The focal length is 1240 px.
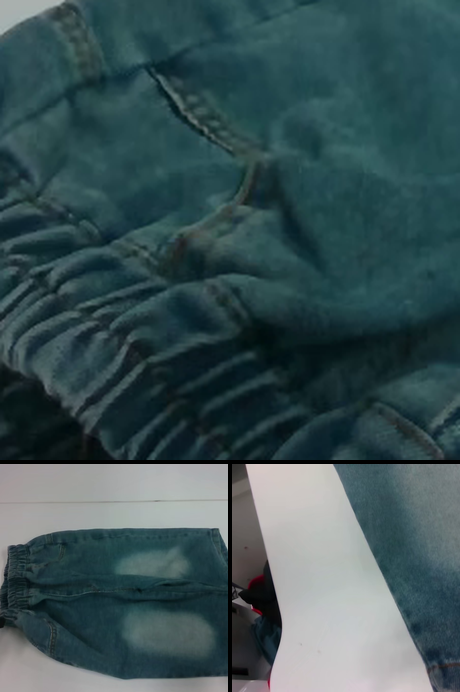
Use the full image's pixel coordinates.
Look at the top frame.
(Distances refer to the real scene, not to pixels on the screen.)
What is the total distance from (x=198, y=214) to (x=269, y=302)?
3.8cm

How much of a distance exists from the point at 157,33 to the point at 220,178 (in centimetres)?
6.3

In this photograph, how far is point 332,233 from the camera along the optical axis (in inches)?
13.05

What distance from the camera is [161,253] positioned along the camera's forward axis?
12.38 inches

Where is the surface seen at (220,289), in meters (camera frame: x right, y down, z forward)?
(-0.002, 0.014, 0.300)

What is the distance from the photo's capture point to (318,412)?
28.2 cm

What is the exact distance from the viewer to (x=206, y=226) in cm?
32.5

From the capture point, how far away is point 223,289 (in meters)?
0.301

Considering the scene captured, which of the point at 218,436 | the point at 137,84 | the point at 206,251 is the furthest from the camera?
the point at 137,84

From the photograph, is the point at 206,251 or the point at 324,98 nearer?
the point at 206,251

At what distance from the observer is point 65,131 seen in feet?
1.138

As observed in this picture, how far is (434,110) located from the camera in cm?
38.7

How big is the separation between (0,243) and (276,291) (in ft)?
0.221

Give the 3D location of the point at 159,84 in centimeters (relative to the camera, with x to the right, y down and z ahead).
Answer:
(-2.1, -4.4, 36.9)

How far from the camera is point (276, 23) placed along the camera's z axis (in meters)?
0.406

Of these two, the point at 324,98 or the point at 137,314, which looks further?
the point at 324,98

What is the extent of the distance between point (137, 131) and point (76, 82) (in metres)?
0.025

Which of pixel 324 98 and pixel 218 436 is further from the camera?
pixel 324 98

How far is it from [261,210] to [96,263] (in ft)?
0.183

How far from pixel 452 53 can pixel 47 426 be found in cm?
20.8

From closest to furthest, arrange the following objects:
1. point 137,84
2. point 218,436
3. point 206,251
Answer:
point 218,436
point 206,251
point 137,84

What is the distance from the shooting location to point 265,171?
347mm

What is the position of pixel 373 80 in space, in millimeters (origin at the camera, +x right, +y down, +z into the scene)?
(46, -48, 393)
